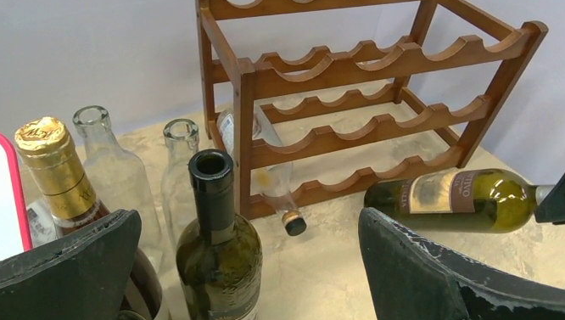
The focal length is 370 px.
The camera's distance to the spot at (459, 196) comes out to 42 cm.
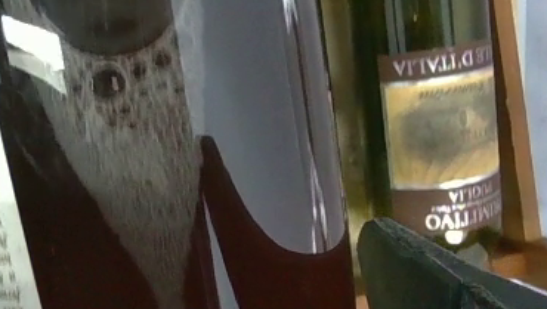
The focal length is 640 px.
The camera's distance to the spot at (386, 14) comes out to 36 cm.
